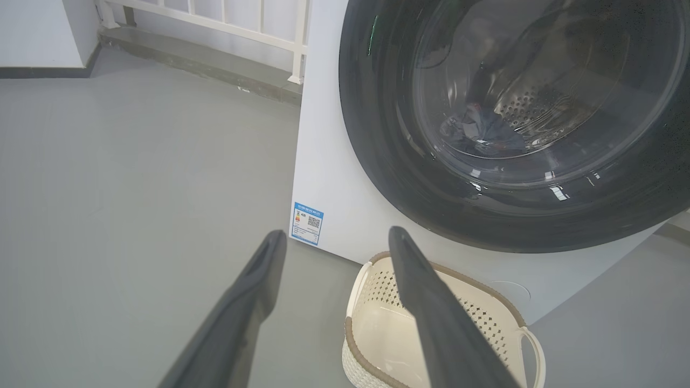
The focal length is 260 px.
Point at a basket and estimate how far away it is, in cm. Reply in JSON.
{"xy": [378, 334], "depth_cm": 52.5}
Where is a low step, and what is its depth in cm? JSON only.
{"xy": [208, 66], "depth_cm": 121.1}
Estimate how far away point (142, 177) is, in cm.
70.3
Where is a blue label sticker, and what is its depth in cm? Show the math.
Position in the image: (307, 223)
Endpoints: (292, 221), (320, 226)
Size in pixels = √((320 - 292)² + (226 - 221)²) = 28 px
True size ≈ 6.6 cm
Distance from the camera = focal length × true size / size in pixels = 260 × 6.6 / 28 = 61.3 cm
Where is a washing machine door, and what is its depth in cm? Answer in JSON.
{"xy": [378, 162], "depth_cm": 41.1}
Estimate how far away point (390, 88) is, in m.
0.363
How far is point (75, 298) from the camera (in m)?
0.440
